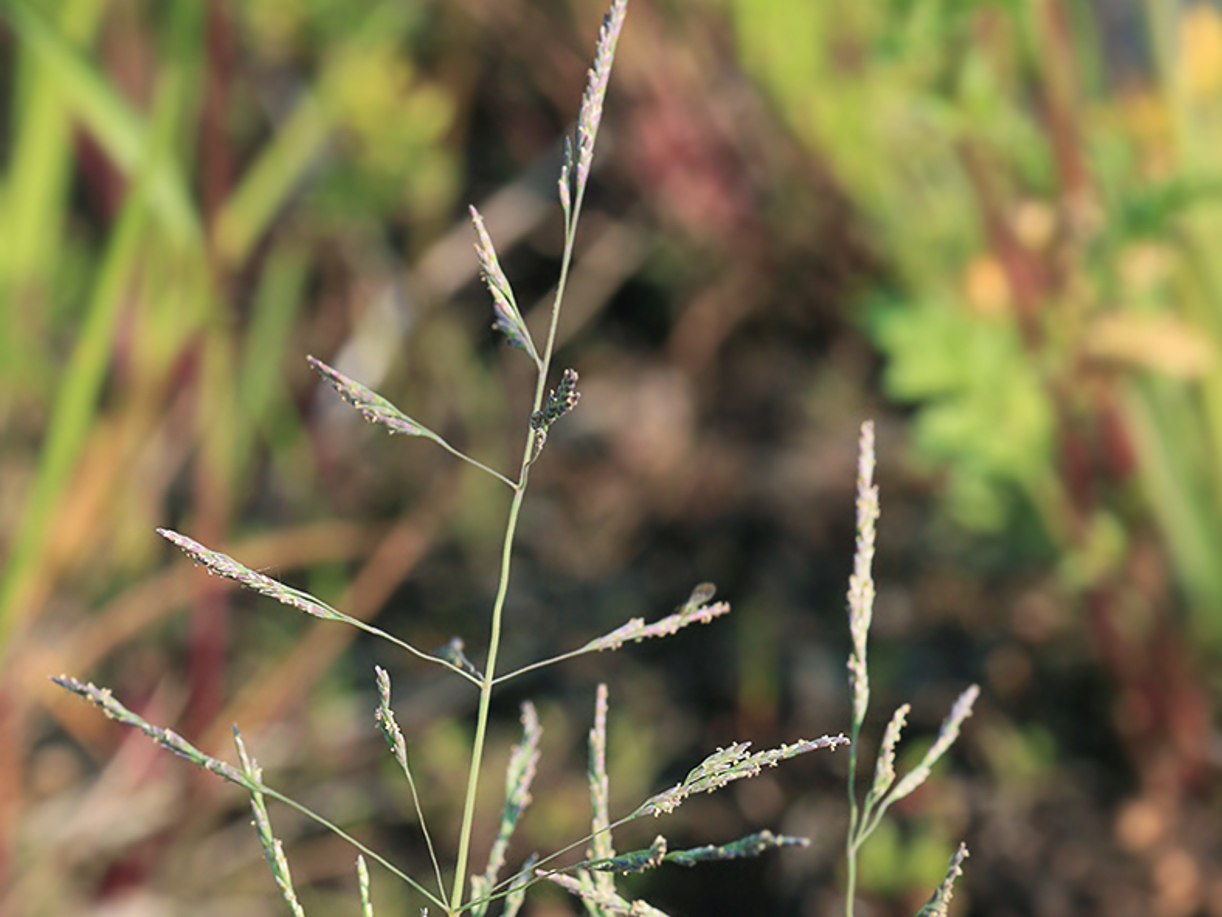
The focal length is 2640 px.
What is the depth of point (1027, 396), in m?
0.487
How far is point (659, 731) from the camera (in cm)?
56.8
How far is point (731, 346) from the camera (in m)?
0.643
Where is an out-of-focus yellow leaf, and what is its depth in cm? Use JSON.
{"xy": [1149, 343], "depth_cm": 47.3}
